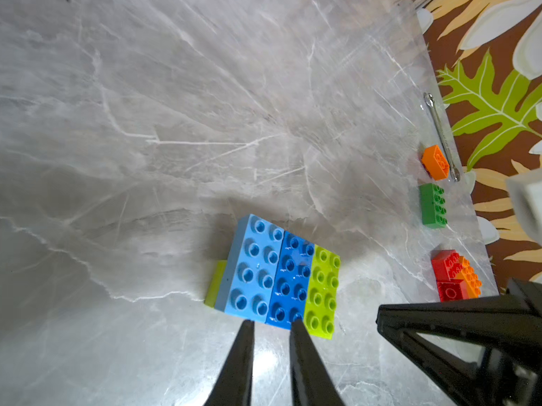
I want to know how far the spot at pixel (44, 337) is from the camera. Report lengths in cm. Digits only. 13.0
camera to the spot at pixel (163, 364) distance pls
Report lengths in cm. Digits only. 15.8
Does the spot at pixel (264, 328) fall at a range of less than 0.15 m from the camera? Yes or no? No
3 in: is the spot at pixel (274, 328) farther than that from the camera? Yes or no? Yes
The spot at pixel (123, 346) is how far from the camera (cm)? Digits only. 14.8
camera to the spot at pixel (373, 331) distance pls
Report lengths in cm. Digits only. 27.4
